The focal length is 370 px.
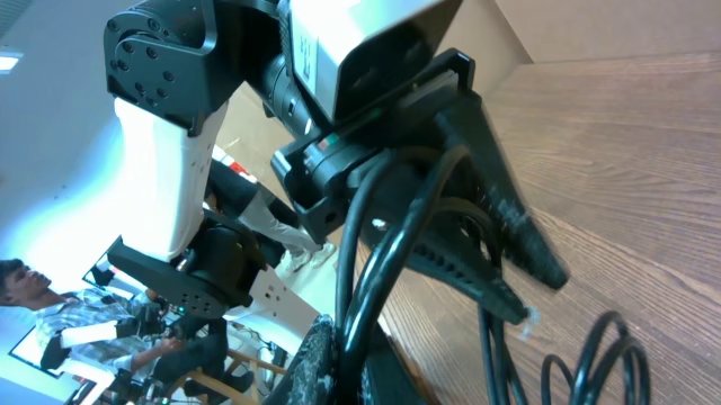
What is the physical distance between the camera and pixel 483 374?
0.533m

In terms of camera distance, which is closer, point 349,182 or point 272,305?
point 349,182

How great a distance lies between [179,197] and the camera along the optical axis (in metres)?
0.304

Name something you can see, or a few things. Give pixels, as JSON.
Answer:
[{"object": "person", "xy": [34, 297]}, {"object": "cable", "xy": [372, 259]}]

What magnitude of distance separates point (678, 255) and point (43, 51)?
10.969 feet

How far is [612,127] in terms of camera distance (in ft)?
2.164

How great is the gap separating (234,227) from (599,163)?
1.987 ft

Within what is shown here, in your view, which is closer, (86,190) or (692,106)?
(692,106)

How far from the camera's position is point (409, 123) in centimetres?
15.2

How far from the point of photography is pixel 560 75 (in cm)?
88.6

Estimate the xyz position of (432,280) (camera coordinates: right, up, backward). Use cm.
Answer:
(15.2, -16.2, -73.9)

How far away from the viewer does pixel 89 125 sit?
260.3cm

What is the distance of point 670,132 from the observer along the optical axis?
1.866 feet

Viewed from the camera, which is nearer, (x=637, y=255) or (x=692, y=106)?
(x=637, y=255)

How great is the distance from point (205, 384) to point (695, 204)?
6.451ft

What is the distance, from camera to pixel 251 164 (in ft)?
3.262

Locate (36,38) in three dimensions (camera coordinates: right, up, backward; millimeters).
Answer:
(-2105, 1065, -2385)

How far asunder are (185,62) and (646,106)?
749mm
